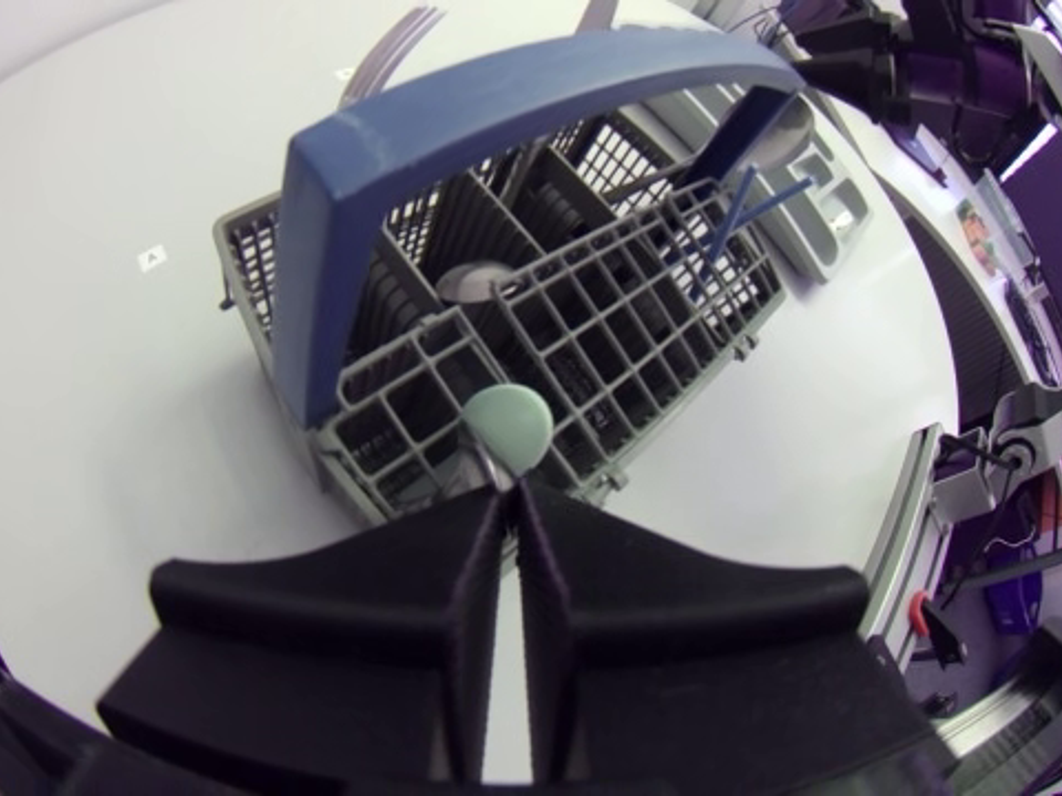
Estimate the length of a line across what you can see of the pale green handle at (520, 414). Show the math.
Real size ≈ 1.7 cm
Opposite edges: (487, 447), (539, 396)
Size in pixels = √((539 − 487)² + (447 − 396)²) = 73 px
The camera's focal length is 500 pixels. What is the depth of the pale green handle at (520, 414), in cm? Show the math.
Distance = focal length × real size / size in pixels = 500 × 1.7 / 73 = 11.6 cm
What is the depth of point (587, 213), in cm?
22.0
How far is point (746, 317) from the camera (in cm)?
21.7
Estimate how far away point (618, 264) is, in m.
0.19
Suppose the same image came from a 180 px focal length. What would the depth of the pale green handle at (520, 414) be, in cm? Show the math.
Distance = focal length × real size / size in pixels = 180 × 1.7 / 73 = 4.2 cm
